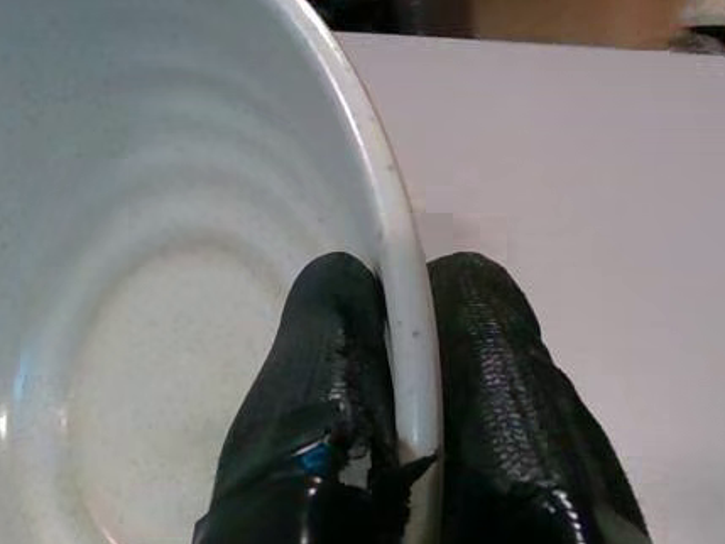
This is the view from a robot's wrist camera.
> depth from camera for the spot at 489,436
Approximately 6.3 centimetres
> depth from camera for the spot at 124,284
Approximately 14.5 centimetres
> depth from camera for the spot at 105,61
Approximately 12.8 centimetres
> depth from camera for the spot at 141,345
Approximately 14.0 centimetres
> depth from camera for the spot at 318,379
Approximately 6.6 centimetres
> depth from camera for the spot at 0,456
Approximately 15.1 centimetres
